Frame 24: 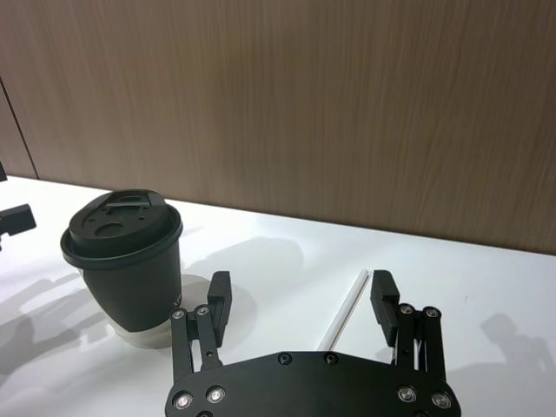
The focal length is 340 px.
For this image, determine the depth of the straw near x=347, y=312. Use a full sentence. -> The distance from the camera to the straw near x=347, y=312 comes out to 313 millimeters.
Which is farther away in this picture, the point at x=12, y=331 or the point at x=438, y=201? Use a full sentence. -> Checking the point at x=12, y=331 against the point at x=438, y=201, the farther from the camera turns out to be the point at x=438, y=201.
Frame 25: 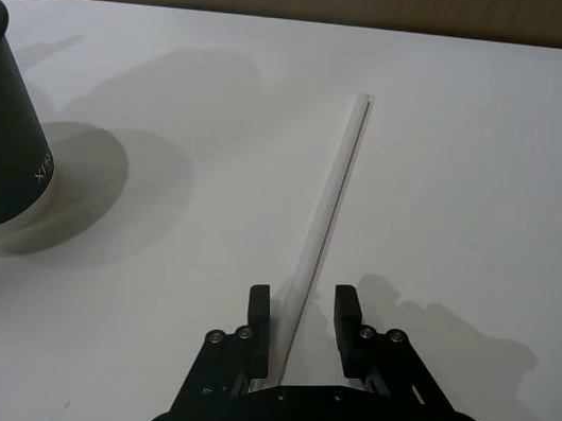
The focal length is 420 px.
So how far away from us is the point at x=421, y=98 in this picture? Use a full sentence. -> From the viewpoint of this photo, the point at x=421, y=98 is 275 millimeters away.
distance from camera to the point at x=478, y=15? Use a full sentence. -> The point at x=478, y=15 lies at roughly 302 millimeters from the camera.
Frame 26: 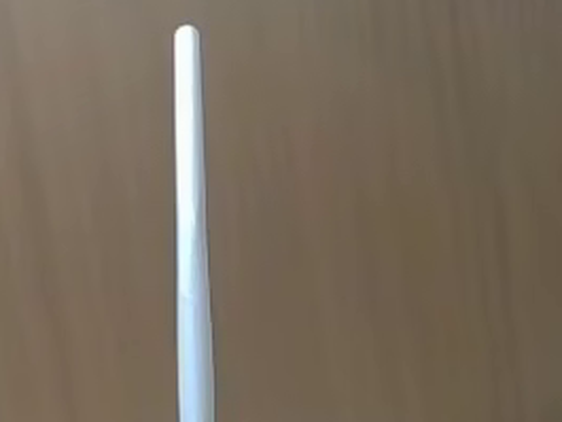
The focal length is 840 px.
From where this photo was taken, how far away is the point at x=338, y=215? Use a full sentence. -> From the lens, the point at x=338, y=215 is about 387 millimeters away.
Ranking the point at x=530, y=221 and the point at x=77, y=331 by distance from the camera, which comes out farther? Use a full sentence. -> Of the two, the point at x=530, y=221 and the point at x=77, y=331, the farther is the point at x=77, y=331.
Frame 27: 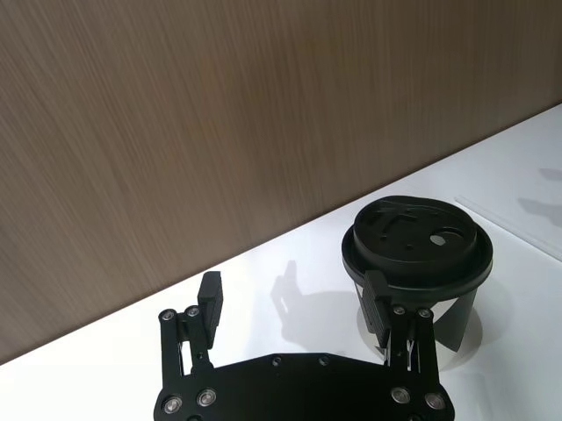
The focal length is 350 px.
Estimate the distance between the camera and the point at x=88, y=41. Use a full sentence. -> Measured from the camera, the point at x=88, y=41 is 273 millimeters away.
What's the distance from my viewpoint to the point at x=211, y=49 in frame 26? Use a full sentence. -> The point at x=211, y=49 in frame 26 is at a depth of 426 millimeters.
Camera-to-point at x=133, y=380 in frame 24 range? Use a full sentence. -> The distance from the camera to the point at x=133, y=380 in frame 24 is 256 millimeters.
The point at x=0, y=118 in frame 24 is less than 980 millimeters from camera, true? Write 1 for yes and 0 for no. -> 1
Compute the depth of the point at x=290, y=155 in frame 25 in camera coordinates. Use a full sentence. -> The point at x=290, y=155 in frame 25 lies at roughly 239 millimeters from the camera.
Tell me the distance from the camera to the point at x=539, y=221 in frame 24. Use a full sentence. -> The point at x=539, y=221 in frame 24 lies at roughly 361 millimeters from the camera.
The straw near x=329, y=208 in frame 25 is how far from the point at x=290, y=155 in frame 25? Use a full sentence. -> A straight line from the point at x=290, y=155 in frame 25 to the straw near x=329, y=208 in frame 25 would be 42 millimeters long.
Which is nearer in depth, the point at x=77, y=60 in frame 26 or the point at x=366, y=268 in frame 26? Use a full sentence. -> Of the point at x=77, y=60 in frame 26 and the point at x=366, y=268 in frame 26, nearest the camera position is the point at x=366, y=268 in frame 26.
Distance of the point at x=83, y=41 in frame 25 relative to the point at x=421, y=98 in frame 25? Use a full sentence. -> In the real scene, the point at x=421, y=98 in frame 25 and the point at x=83, y=41 in frame 25 are separated by 248 millimeters, point to point.
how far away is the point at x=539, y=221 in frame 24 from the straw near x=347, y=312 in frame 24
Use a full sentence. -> The distance from the straw near x=347, y=312 in frame 24 to the point at x=539, y=221 in frame 24 is 234 millimeters.
